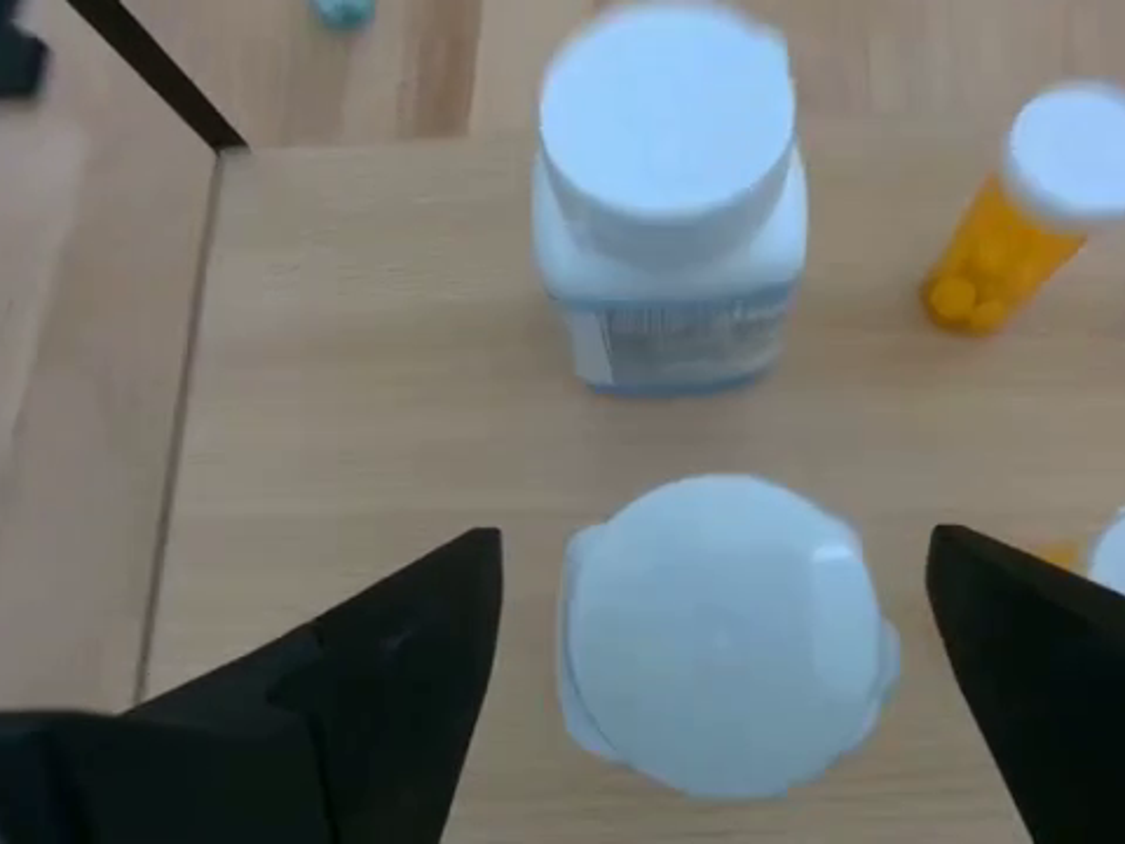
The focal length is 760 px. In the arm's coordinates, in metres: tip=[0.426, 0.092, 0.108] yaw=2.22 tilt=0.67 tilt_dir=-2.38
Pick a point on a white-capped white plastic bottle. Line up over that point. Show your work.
White-capped white plastic bottle: at (713, 634)
Where the gripper would land: (715, 556)
Gap right in the picture ≈ -0.001 m
Gap up in the picture ≈ -0.011 m
Picture right, in the arm's axes = (cos(yaw), sin(yaw)) = (cos(2.22), sin(2.22)) = (-0.605, 0.797)
Picture up, in the arm's axes = (-sin(yaw), cos(yaw)) = (-0.797, -0.605)
Move = gap right * picture right + gap up * picture up = -0.001 * (-0.605, 0.797) + (-0.011) * (-0.797, -0.605) = (0.009, 0.006) m
New position = tip + move = (0.426, 0.092) + (0.009, 0.006) = (0.435, 0.098) m
Length of the move = sqrt(0.009^2 + 0.006^2) = 0.011 m
Lined up before the move (within 0.02 m)? 0.011 < 0.02, so yes
